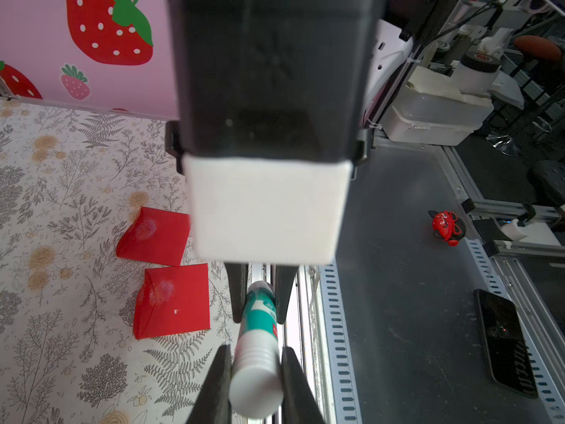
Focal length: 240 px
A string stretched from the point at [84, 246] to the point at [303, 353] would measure 16 inches.
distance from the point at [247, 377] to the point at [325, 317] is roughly 14 inches
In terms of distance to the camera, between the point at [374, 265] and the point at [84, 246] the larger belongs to the point at [374, 265].
